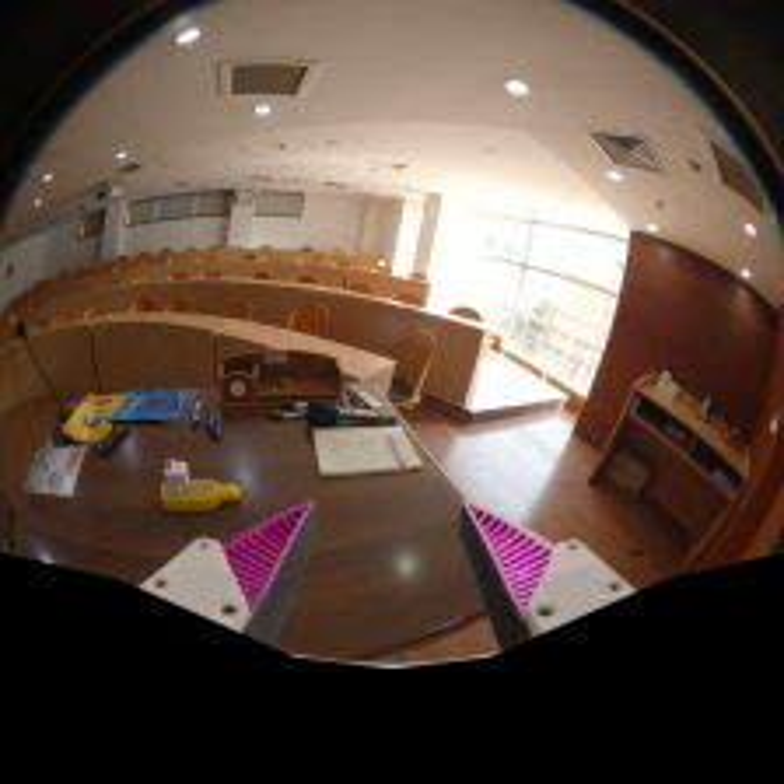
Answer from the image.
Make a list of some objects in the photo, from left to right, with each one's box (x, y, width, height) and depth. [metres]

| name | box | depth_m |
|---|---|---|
| blue book | [112, 388, 84, 32] | 0.782 |
| yellow bottle | [161, 480, 81, 31] | 0.500 |
| wooden desk organizer | [217, 350, 129, 56] | 0.858 |
| wooden chair | [224, 301, 28, 21] | 2.642 |
| wooden chair | [287, 304, 42, 32] | 2.946 |
| open notebook | [312, 427, 112, 49] | 0.765 |
| wooden chair | [388, 329, 50, 81] | 2.471 |

